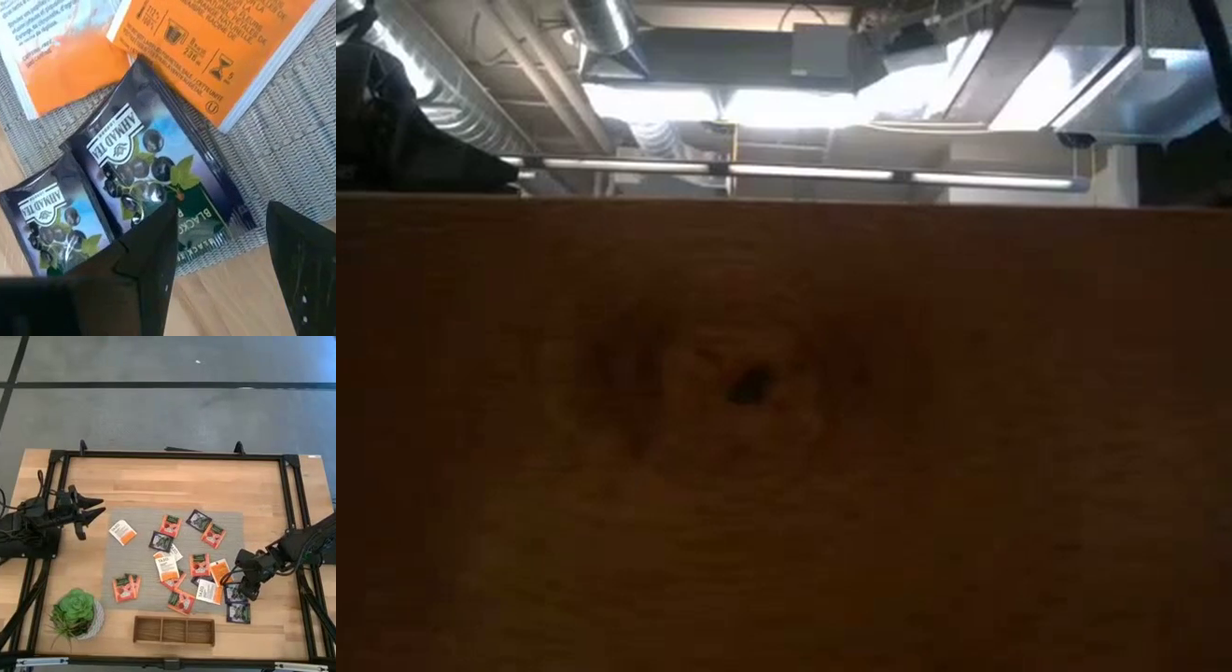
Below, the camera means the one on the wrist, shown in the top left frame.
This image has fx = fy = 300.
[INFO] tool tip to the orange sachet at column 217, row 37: 6 centimeters
